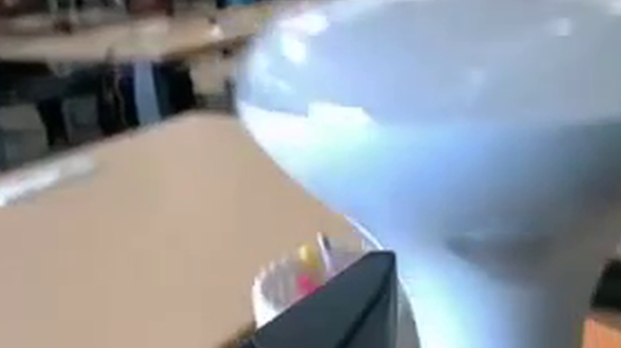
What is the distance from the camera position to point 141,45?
262.1 cm

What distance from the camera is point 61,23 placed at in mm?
3385

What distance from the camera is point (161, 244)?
3.130 feet

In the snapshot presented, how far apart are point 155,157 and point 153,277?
0.537 meters

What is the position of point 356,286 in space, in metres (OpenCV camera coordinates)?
(0.006, 0.014, 0.090)

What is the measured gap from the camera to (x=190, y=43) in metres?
2.572

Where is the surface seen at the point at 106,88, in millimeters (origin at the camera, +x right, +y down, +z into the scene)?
(-873, -382, 3417)

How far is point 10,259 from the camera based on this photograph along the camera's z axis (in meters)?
0.967

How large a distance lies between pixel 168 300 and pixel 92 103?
9.422 ft

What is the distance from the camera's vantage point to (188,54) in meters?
2.457

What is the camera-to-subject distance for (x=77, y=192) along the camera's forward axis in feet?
3.962

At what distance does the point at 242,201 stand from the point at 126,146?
0.480m

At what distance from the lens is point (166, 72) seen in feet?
8.773

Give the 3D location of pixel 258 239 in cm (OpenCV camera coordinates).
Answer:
(-6.0, 8.1, 93.2)

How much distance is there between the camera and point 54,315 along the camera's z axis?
2.624 feet
